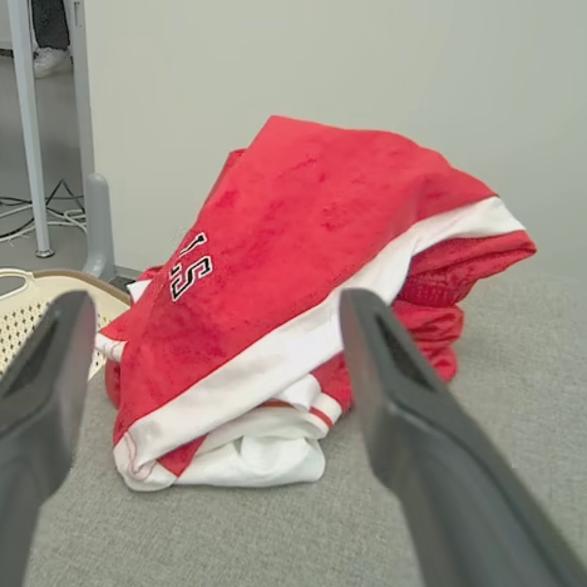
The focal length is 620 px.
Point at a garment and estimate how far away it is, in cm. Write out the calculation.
Location: (339, 207)
Edge pixels: (176, 483), (429, 151)
Size in pixels = sqrt((429 - 176)**2 + (483 - 151)**2) = 417 px
Real size ~ 21.0 cm
Distance from the camera = focal length * real size / size in pixels = 620 * 21.0 / 417 = 31.2 cm
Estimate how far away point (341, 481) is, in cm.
28.1
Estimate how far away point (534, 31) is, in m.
0.69
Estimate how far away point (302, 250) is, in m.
0.30
